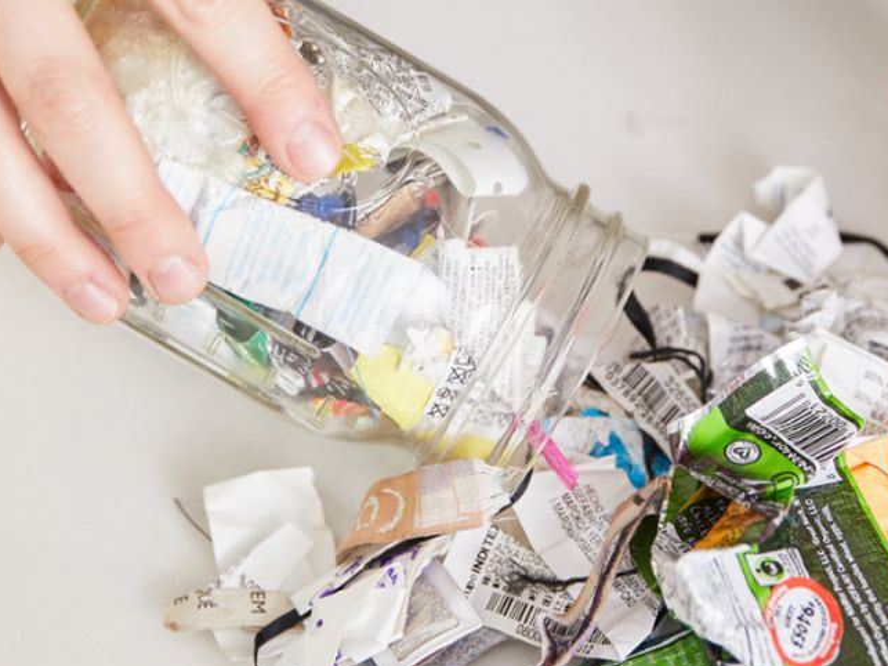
3D distance between the green plastic packet seen at (768, 433) and the white paper scrap seen at (304, 263): 10 cm
the white paper scrap seen at (304, 263) or the spot at (863, 191) in front: the white paper scrap seen at (304, 263)
measured depth of the green plastic packet seen at (768, 433): 34 cm
